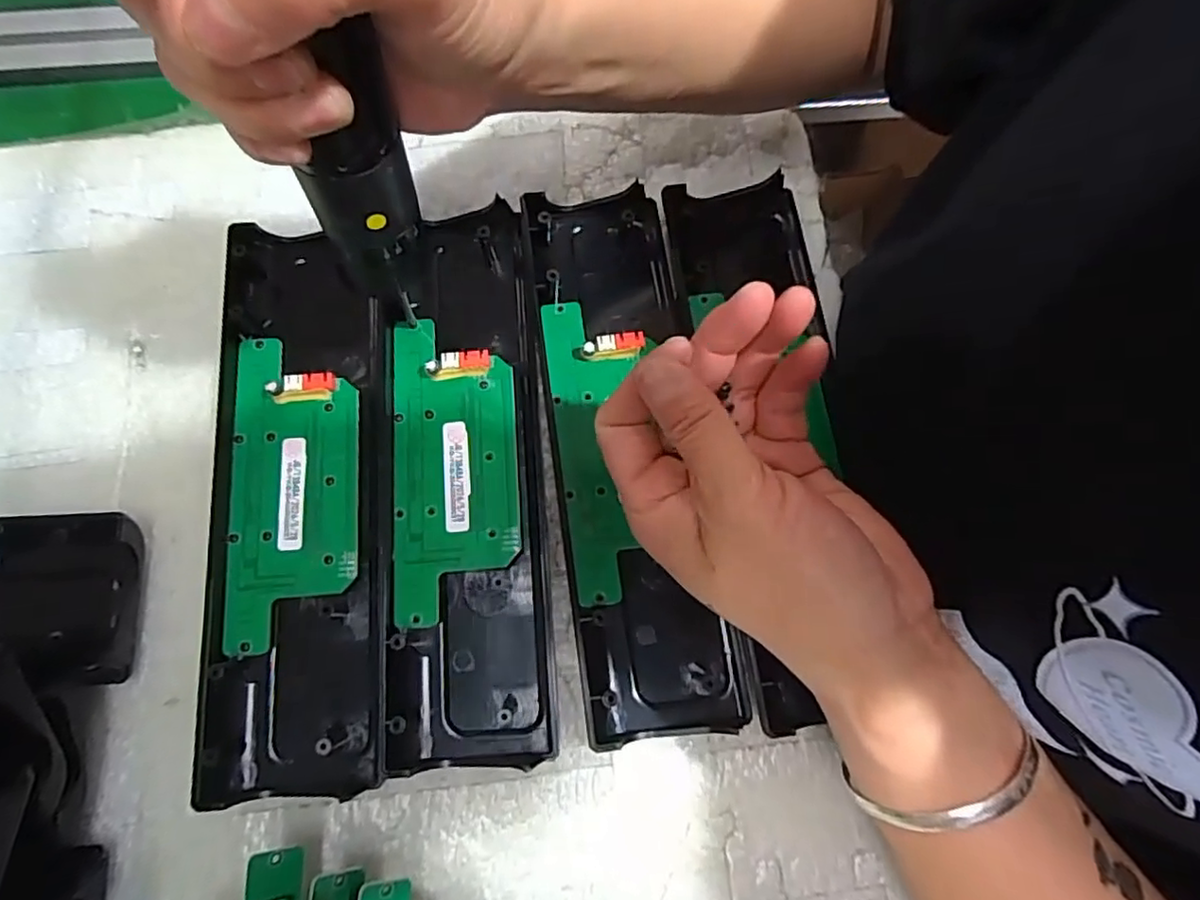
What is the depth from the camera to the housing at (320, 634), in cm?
26.5
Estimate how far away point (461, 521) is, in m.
0.267
